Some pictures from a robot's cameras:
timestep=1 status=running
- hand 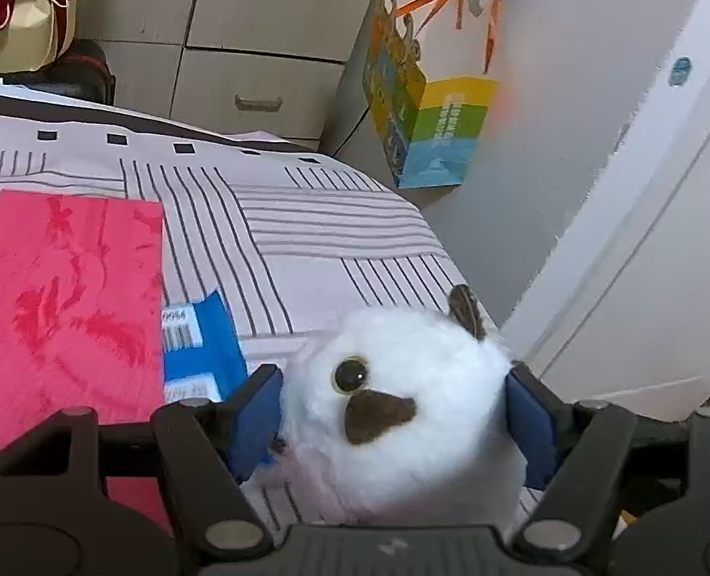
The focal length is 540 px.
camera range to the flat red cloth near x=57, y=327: 20cm
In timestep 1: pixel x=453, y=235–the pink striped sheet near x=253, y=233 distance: 52cm
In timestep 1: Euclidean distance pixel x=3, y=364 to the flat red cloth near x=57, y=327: 3cm
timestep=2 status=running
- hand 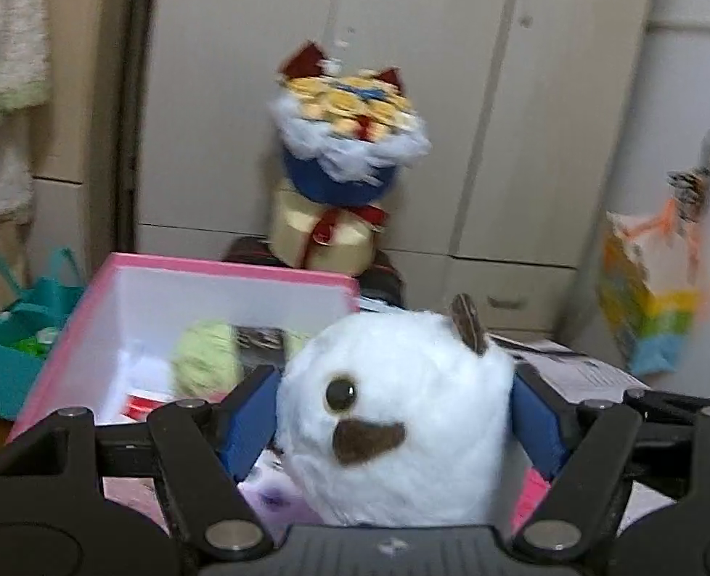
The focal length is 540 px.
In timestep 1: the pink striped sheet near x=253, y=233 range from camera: 33cm
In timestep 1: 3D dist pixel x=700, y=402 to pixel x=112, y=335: 159cm
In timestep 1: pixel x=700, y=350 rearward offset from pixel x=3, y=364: 83cm
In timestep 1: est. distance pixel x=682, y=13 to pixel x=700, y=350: 83cm
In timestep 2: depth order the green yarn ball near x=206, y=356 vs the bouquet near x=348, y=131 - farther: The bouquet
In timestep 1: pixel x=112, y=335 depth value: 21cm
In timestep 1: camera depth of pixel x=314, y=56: 101cm
